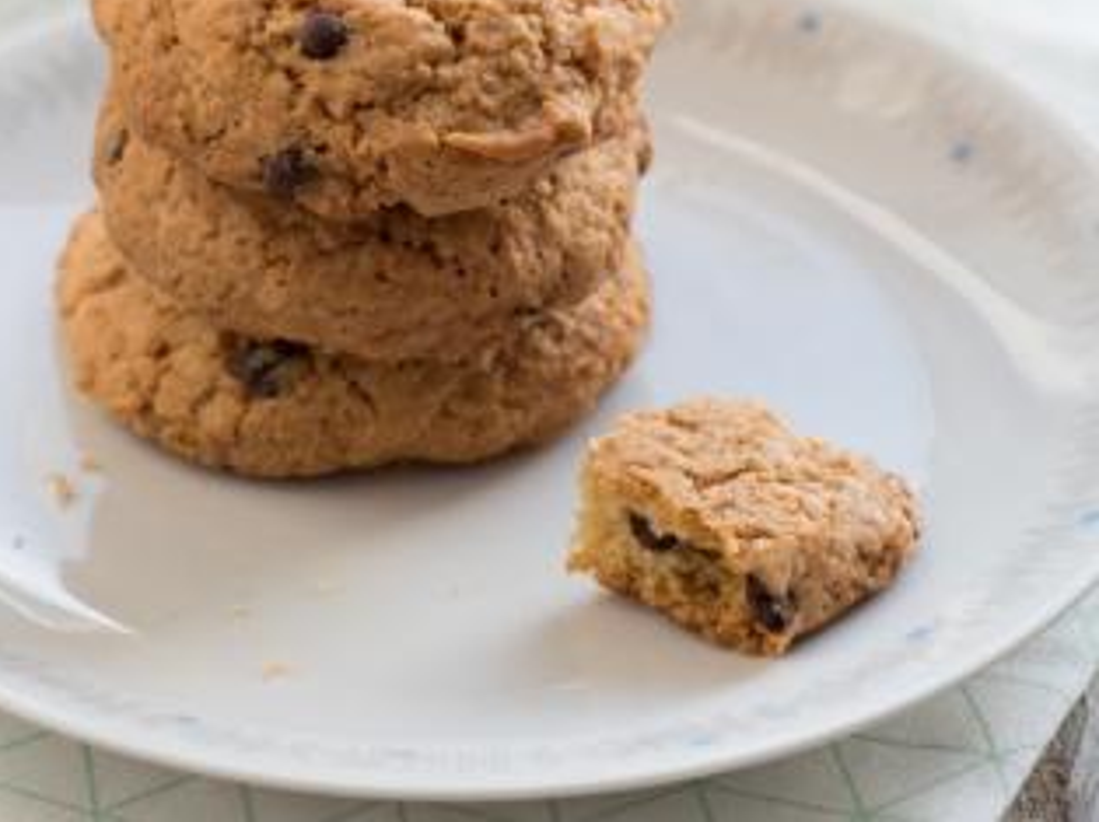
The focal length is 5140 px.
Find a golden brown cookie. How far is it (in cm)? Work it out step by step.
Pixel: (330, 390)
Opposite edges: (71, 362), (603, 390)
Apparent size = √((603 − 71)² + (390 − 362)²) = 533 px
Actual size ≈ 7.1 cm
Depth = focal length × actual size ÷ apparent size = 5140 × 7.1 ÷ 533 = 68.5 cm
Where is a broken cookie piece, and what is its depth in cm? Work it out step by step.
Pixel: (740, 522)
Opposite edges: (582, 494), (911, 550)
Apparent size = √((911 − 582)² + (550 − 494)²) = 334 px
Actual size ≈ 4.3 cm
Depth = focal length × actual size ÷ apparent size = 5140 × 4.3 ÷ 334 = 66.2 cm
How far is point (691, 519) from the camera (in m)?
0.654
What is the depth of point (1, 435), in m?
0.693
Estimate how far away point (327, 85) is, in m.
0.662
